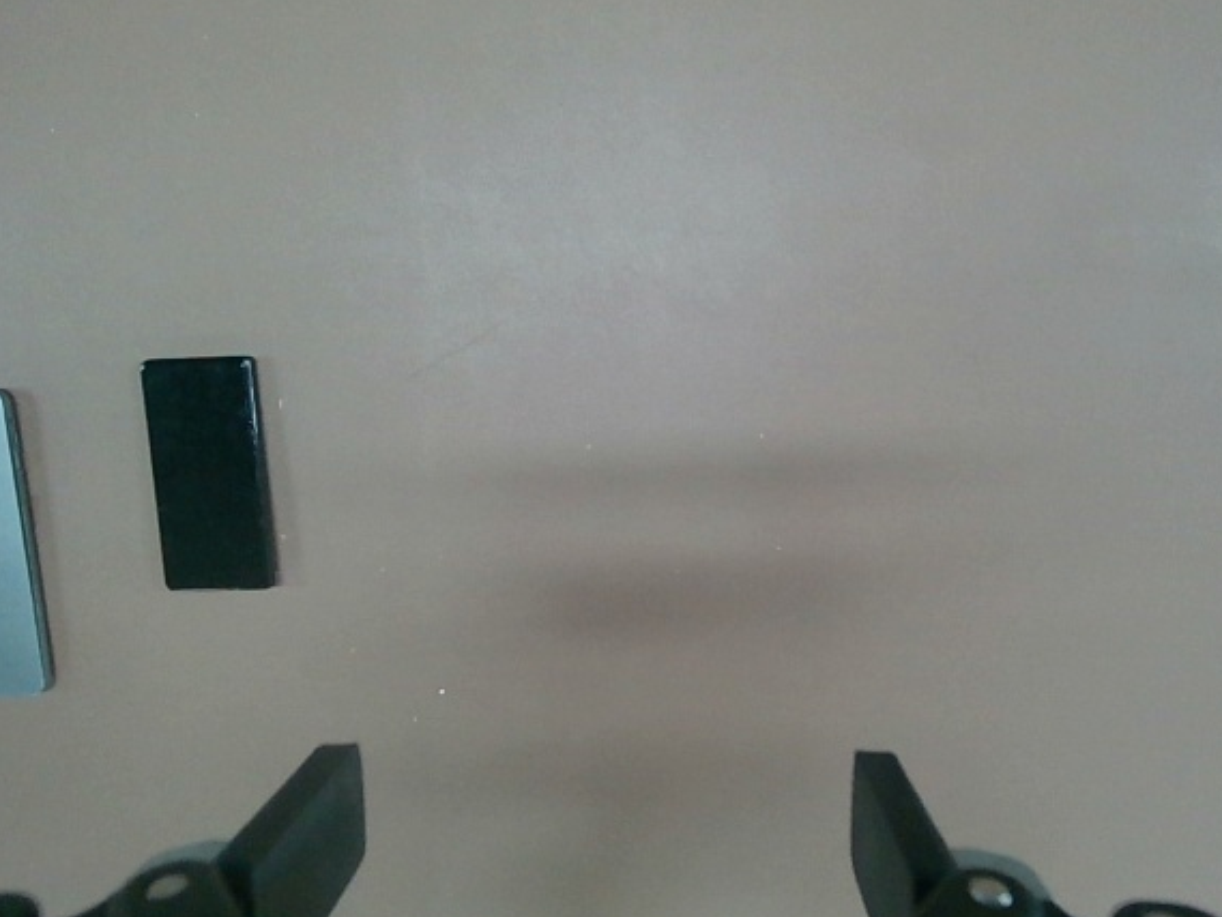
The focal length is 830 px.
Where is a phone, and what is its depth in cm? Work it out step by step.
Location: (211, 475)
Opposite edges: (197, 358), (224, 589)
Span in pixels = sqrt((224 - 197)**2 + (589 - 358)**2) = 233 px
Physical span ~ 15.7 cm
Depth = focal length * physical span / span in pixels = 830 * 15.7 / 233 = 55.9 cm
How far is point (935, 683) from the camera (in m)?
0.601
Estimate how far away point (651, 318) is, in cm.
55.2
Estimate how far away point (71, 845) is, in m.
0.599
